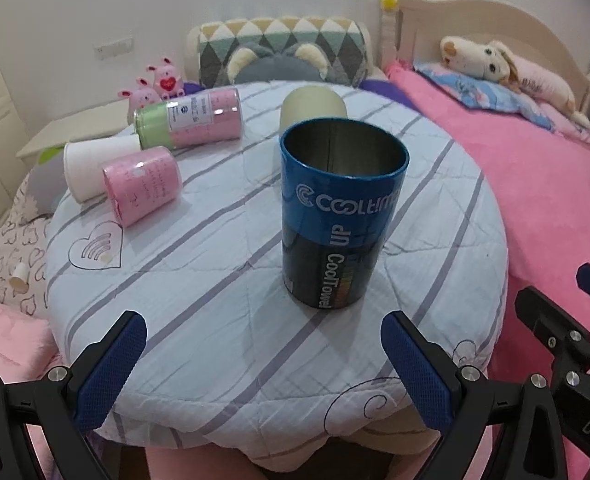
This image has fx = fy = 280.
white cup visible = yes
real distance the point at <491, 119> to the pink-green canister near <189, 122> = 981 mm
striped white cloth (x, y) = <221, 297>
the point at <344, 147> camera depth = 165 mm
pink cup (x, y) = <141, 189>
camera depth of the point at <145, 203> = 221 mm
